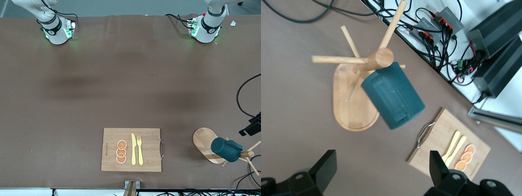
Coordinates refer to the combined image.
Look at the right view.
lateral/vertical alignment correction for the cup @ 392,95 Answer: 1.0 cm right and 6.2 cm up in the gripper's frame.
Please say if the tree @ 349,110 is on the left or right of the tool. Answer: Left, as far as I can tell.
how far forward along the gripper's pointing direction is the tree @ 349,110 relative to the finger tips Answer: Approx. 30.7 cm.
